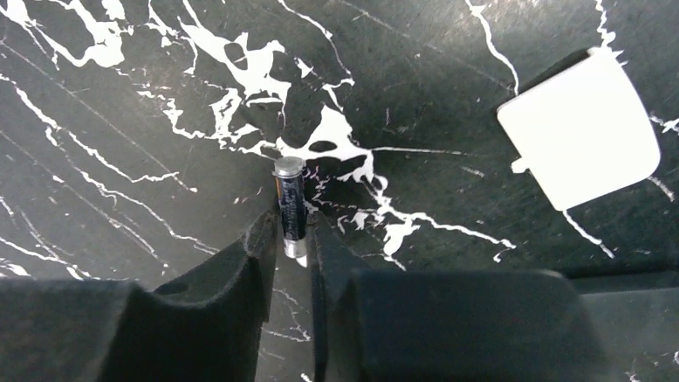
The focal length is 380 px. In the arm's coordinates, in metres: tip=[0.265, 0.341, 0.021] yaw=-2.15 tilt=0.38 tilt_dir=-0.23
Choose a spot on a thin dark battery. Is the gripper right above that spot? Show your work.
Thin dark battery: pixel (289, 165)
Going straight down, the gripper lands at: (290, 217)
Gap right in the image ~ 0.000 m
Gap up in the image ~ 0.022 m
Image right, in the arm's axes = (cos(yaw), sin(yaw)) = (cos(-2.15), sin(-2.15)) = (-0.547, -0.837)
Image up, in the arm's axes = (-sin(yaw), cos(yaw)) = (0.837, -0.547)
Move = gap right * image right + gap up * image up = 0.000 * (-0.547, -0.837) + 0.022 * (0.837, -0.547) = (0.018, -0.012) m
Goal = tip + move = (0.265, 0.341) + (0.018, -0.012) = (0.283, 0.329) m
Length of the move = sqrt(0.018**2 + (-0.012)**2) = 0.022 m
Lined up (within 0.02 m)? 0.022 >= 0.02, so no
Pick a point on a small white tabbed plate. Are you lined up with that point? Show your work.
Small white tabbed plate: pixel (574, 123)
Going straight down, the gripper lands at: (290, 217)
Gap right in the image ~ 0.094 m
Gap up in the image ~ 0.045 m
Image right, in the arm's axes = (cos(yaw), sin(yaw)) = (cos(-2.15), sin(-2.15)) = (-0.547, -0.837)
Image up, in the arm's axes = (-sin(yaw), cos(yaw)) = (0.837, -0.547)
Move = gap right * image right + gap up * image up = 0.094 * (-0.547, -0.837) + 0.045 * (0.837, -0.547) = (-0.014, -0.103) m
Goal = tip + move = (0.265, 0.341) + (-0.014, -0.103) = (0.251, 0.238) m
Length of the move = sqrt((-0.014)**2 + (-0.103)**2) = 0.104 m
Lined up (within 0.02 m)? 0.104 >= 0.02, so no
